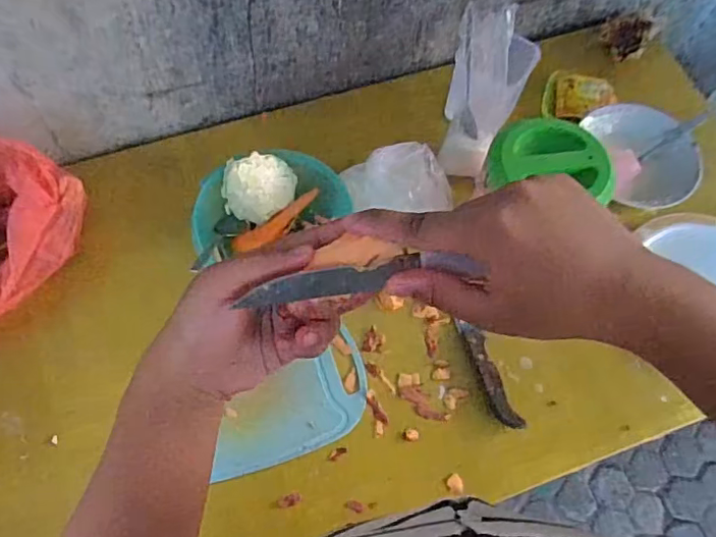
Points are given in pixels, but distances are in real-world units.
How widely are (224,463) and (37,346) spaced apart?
0.261 m

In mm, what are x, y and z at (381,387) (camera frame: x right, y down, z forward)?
(26, 144, 674)

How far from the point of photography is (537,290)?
288 mm

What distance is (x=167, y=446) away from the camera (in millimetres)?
332

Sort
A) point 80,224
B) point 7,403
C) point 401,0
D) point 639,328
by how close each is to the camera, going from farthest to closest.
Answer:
point 401,0 > point 80,224 > point 7,403 > point 639,328

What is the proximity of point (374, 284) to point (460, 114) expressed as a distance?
0.540 m

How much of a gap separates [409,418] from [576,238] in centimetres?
41.8

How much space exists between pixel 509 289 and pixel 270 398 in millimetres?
425

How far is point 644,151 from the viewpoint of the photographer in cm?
81.3

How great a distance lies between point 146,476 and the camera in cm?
32.6

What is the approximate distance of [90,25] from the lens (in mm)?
641

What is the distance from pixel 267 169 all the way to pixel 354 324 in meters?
0.216

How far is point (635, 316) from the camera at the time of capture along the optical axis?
0.290 metres

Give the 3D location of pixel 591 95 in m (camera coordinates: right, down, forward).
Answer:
(0.339, -0.247, 0.906)

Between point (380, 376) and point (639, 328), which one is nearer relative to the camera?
point (639, 328)

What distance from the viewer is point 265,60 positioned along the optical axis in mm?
792

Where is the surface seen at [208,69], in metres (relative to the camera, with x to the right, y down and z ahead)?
(-0.194, -0.250, 0.761)

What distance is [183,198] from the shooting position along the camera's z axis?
744 mm

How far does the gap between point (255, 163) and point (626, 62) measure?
616mm

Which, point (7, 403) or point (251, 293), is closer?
point (251, 293)

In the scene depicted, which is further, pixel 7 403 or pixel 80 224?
pixel 80 224

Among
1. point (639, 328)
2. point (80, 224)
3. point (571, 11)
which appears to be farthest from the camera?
point (571, 11)

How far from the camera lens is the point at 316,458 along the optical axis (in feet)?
2.064
